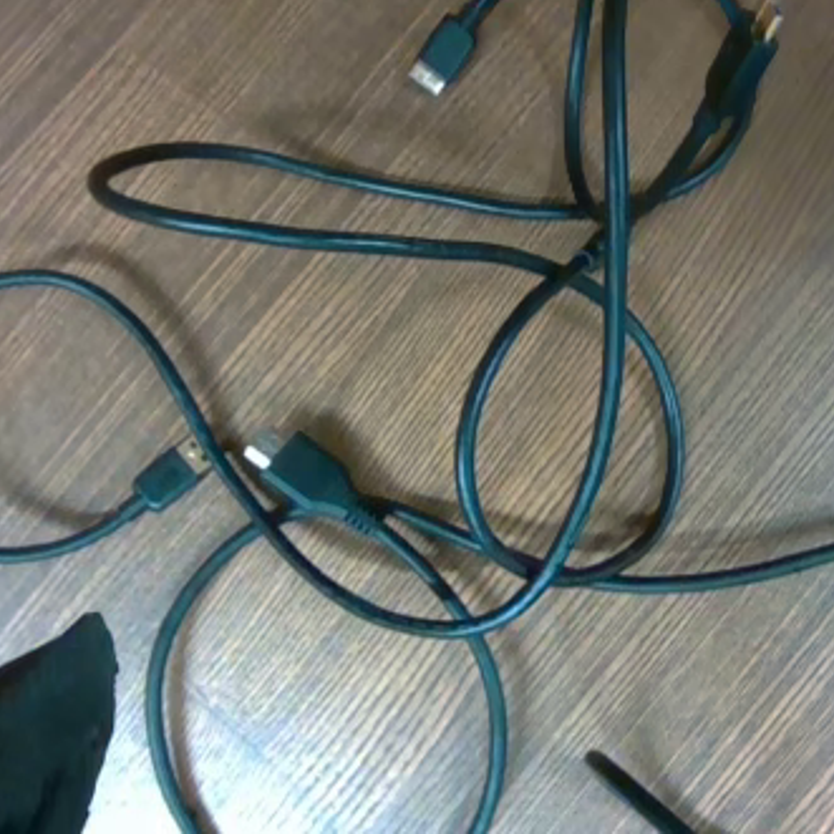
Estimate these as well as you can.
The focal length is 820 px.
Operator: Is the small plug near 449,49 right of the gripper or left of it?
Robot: left
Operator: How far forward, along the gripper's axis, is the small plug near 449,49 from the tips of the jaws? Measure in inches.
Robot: 9.9
